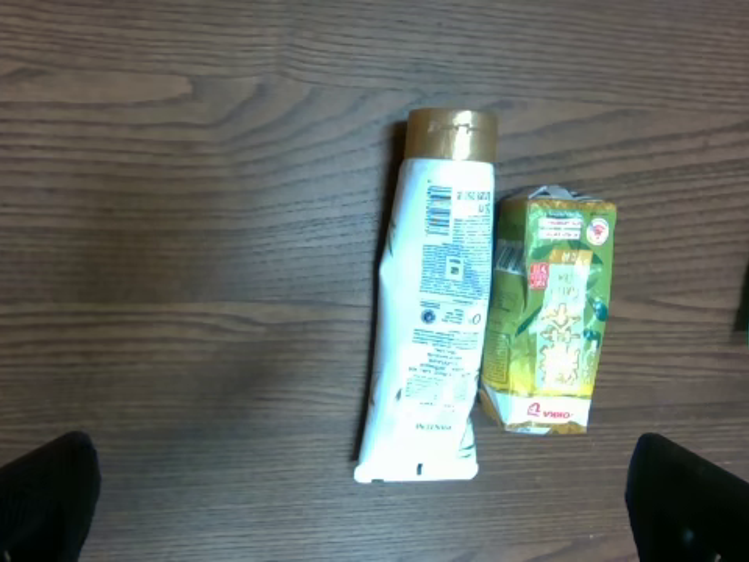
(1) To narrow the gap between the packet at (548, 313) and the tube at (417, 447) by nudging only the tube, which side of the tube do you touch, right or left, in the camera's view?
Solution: Left.
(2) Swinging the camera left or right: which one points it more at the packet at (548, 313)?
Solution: Right.
